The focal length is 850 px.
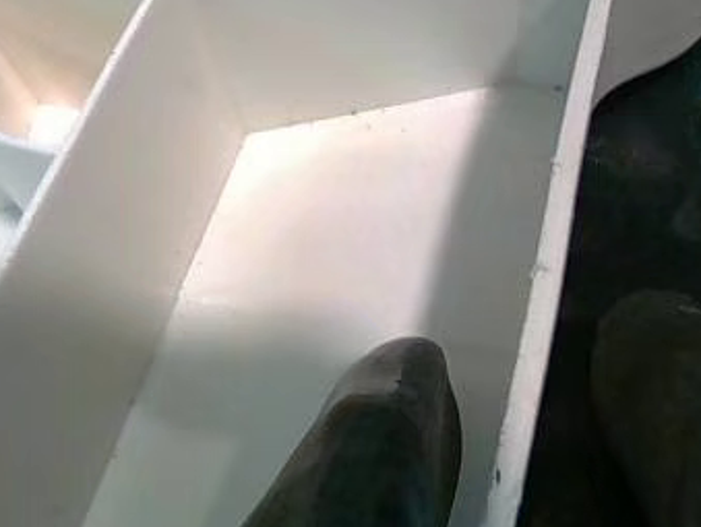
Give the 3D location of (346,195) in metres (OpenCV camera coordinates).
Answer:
(-0.001, -0.012, 0.153)

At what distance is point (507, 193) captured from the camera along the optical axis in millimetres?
140

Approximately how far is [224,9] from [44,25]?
39mm

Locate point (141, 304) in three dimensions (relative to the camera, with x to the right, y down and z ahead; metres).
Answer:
(-0.033, 0.006, 0.138)

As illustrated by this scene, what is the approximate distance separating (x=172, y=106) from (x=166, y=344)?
1.56 inches

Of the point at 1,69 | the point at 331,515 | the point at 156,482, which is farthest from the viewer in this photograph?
the point at 1,69

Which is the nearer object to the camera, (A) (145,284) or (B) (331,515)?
(B) (331,515)

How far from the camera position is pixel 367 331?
13.4 cm

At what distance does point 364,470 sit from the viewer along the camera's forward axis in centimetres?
7.0

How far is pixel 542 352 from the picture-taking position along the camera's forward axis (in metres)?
0.07

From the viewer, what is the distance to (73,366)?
0.402 feet

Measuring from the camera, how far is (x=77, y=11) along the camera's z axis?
0.16 meters

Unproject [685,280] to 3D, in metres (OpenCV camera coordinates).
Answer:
(0.052, 0.003, 0.126)

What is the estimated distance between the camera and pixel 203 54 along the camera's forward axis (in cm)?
15.5

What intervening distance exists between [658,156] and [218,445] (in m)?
0.09

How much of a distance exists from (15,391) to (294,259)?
5.1 cm

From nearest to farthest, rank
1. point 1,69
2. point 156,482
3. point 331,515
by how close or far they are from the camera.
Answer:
point 331,515, point 156,482, point 1,69

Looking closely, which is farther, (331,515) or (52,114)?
(52,114)

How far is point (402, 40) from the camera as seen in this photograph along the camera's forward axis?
151 millimetres

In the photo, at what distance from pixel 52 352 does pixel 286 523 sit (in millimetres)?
62

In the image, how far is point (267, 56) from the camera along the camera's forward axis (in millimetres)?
156

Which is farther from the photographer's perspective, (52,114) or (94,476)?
(52,114)

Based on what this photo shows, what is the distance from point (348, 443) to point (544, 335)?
0.02 m
